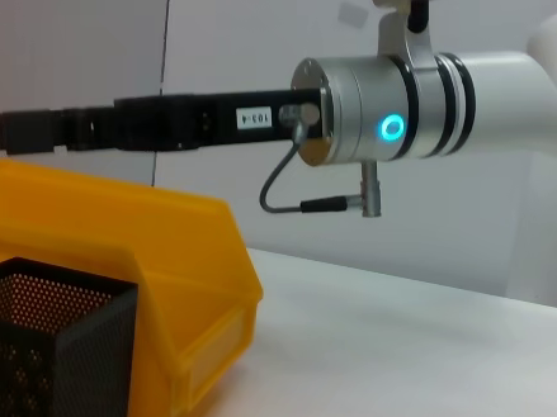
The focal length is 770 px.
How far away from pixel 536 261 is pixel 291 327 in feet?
7.065

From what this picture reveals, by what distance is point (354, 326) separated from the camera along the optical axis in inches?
26.47

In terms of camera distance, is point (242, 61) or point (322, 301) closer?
point (322, 301)

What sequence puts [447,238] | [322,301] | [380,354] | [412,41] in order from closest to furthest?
[412,41]
[380,354]
[322,301]
[447,238]

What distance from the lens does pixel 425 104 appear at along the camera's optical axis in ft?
1.503

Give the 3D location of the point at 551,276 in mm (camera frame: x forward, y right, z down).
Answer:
(2613, 920, 231)

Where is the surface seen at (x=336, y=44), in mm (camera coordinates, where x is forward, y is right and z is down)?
(809, 61, -172)

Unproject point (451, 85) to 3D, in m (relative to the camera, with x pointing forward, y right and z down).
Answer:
(0.466, 0.104, -0.075)

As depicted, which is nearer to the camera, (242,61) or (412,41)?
(412,41)

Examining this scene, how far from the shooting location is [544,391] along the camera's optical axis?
586 millimetres

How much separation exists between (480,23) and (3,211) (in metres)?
0.491

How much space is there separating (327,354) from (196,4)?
420 millimetres

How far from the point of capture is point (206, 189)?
2.851 feet

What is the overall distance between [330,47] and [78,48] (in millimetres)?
267

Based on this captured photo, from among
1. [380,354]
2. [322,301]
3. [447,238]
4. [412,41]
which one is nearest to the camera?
[412,41]

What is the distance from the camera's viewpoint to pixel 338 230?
85.1 centimetres

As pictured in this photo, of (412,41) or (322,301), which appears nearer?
(412,41)

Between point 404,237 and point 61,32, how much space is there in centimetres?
41.1

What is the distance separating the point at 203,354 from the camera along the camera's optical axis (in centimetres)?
44.9

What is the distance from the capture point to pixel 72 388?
1.113 ft

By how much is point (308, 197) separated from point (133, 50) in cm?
24.2

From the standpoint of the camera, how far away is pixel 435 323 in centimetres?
69.8

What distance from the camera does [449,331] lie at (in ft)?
2.246
